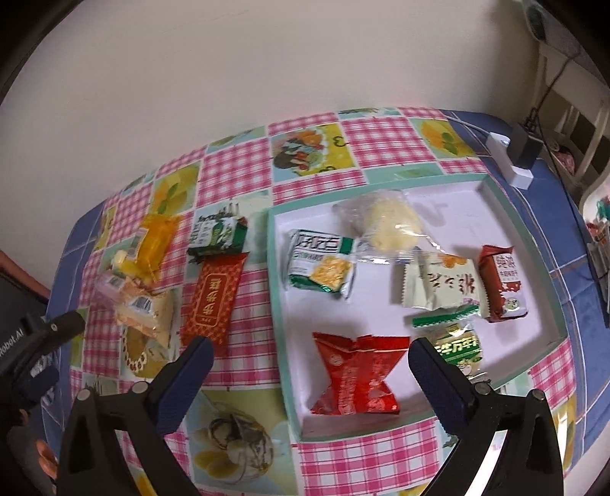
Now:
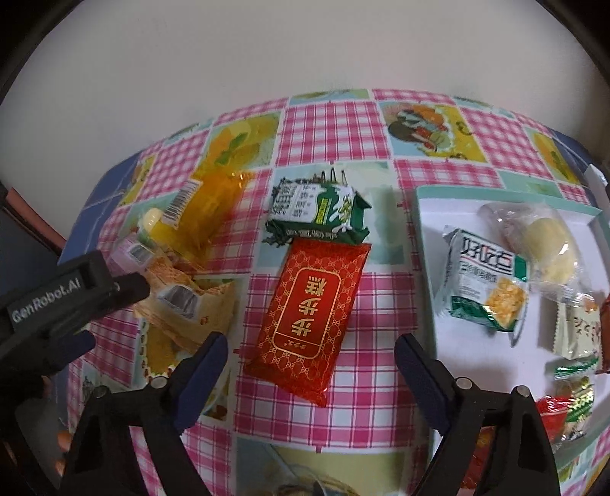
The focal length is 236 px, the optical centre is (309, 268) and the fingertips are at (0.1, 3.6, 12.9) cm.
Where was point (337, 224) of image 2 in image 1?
[222, 244]
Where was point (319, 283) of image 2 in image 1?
[217, 282]
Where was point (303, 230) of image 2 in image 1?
[207, 251]
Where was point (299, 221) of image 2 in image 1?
[202, 246]
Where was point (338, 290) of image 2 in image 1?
[227, 284]
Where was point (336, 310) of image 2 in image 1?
[225, 296]
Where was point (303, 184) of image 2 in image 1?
[209, 220]
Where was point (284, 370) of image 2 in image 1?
[200, 335]
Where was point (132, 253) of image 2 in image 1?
[110, 282]
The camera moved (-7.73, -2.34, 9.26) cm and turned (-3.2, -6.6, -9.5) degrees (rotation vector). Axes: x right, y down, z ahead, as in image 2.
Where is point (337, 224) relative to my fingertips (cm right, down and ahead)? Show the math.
Match in image 1: (222, 244)
Lens distortion: too large to triangulate
Depth ≈ 15.2 cm
Right of the camera = (x − centre x) × depth ÷ focal length = (337 − 309) × 15.2 ÷ 236 = 1.8 cm
Down from the camera = (y − centre y) × depth ÷ focal length = (224 − 268) × 15.2 ÷ 236 = -2.8 cm
From the fingertips = (right, down, depth) − fingertips = (1.8, -2.8, 15.2) − (0.1, 3.6, 12.9) = (1.7, -6.4, 2.3) cm
Between the fingers? no
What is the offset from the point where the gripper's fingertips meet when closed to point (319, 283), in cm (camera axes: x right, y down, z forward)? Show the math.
Match in image 1: (217, 282)
Lens distortion: too large to triangulate
Depth ≈ 15.5 cm
Right of the camera = (x − centre x) × depth ÷ focal length = (319 − 309) × 15.5 ÷ 236 = 0.7 cm
Down from the camera = (y − centre y) × depth ÷ focal length = (283 − 268) × 15.5 ÷ 236 = 1.0 cm
From the fingertips = (right, down, depth) − fingertips = (0.7, 1.0, 15.5) − (0.1, 3.6, 12.9) = (0.6, -2.6, 2.6) cm
Between the fingers? no
